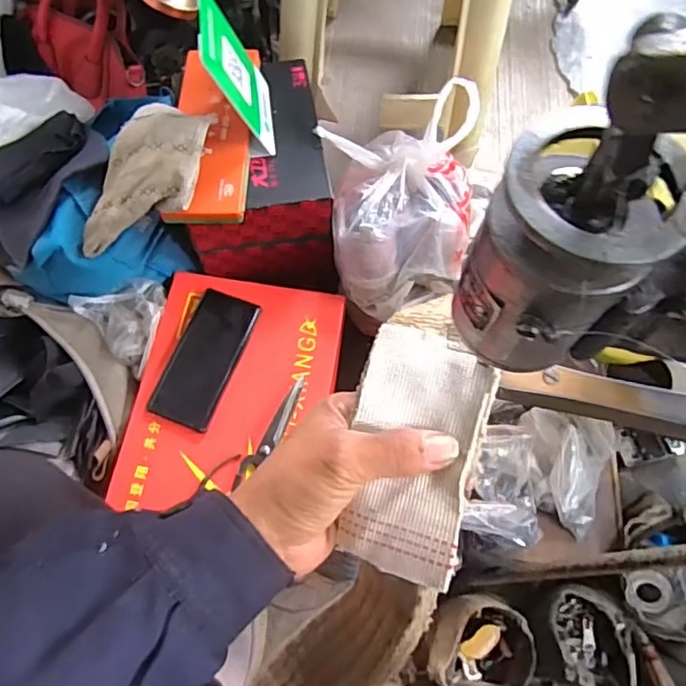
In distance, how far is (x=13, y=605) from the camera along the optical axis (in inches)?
10.22

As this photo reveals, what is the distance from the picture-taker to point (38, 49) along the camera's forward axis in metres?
0.774

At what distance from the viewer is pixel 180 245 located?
694 millimetres

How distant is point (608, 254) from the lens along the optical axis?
0.571 ft

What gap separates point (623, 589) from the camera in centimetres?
64.4

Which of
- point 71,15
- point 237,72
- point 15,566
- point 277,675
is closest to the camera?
point 15,566

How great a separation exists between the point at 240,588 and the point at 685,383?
711 mm

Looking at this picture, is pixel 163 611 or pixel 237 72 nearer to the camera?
pixel 163 611

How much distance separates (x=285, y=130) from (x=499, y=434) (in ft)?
1.376

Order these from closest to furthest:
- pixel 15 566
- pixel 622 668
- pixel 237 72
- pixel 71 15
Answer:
pixel 15 566 → pixel 237 72 → pixel 622 668 → pixel 71 15

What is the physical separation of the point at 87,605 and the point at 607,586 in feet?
1.817

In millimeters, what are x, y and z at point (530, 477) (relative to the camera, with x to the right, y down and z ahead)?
(200, 142, 656)

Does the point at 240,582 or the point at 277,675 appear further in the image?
the point at 277,675

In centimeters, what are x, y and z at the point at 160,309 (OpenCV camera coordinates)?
(-21.7, -4.0, 66.8)

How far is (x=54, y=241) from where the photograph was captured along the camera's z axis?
60.2 centimetres

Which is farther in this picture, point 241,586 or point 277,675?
point 277,675

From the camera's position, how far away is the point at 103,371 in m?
0.644

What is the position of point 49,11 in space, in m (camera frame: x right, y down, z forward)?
(-0.406, -0.457, 0.731)

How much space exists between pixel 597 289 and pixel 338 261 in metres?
0.497

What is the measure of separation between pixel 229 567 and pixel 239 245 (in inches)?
17.51

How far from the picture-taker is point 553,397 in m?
0.346

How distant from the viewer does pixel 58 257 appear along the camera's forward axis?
60.9cm

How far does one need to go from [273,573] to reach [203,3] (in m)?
0.503
